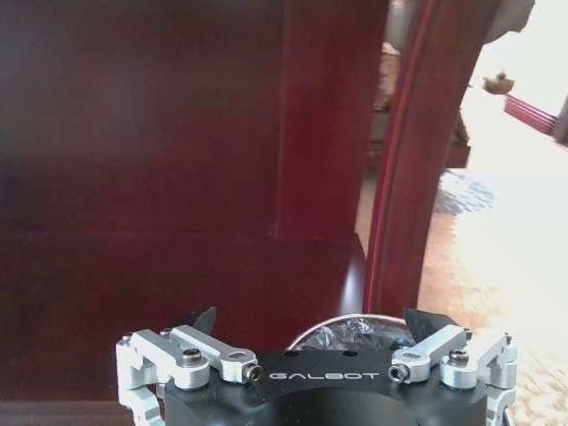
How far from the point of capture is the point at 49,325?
0.705 metres

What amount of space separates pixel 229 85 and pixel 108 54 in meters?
0.227

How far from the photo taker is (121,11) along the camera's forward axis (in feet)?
2.340

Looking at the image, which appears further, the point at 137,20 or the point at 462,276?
the point at 462,276

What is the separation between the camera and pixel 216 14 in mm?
717

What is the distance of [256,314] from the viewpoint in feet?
2.438

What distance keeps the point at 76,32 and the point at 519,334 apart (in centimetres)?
103.6

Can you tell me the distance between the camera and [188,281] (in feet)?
2.654

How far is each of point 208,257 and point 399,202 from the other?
50.0 cm

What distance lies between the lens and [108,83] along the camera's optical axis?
0.770m

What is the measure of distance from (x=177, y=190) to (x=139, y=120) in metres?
0.163

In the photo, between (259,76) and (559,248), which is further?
(559,248)

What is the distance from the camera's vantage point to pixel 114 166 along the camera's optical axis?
0.849m

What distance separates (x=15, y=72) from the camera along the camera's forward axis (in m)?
0.755

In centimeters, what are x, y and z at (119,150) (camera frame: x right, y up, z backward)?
(-33.9, 13.0, -83.3)

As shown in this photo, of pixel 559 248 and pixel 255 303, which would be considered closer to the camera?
pixel 255 303

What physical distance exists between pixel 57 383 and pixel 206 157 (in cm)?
48.5

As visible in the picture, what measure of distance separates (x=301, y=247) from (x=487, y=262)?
50.2cm

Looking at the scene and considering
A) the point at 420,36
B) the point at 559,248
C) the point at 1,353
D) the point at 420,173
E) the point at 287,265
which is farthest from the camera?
the point at 559,248

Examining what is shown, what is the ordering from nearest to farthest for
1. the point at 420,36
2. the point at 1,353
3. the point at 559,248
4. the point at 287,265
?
1. the point at 420,36
2. the point at 1,353
3. the point at 287,265
4. the point at 559,248

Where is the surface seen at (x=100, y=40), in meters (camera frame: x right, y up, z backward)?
(-0.333, 0.314, -0.734)

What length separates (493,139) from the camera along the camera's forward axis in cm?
177.2

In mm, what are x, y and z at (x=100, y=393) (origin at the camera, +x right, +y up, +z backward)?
(-273, -269, -586)
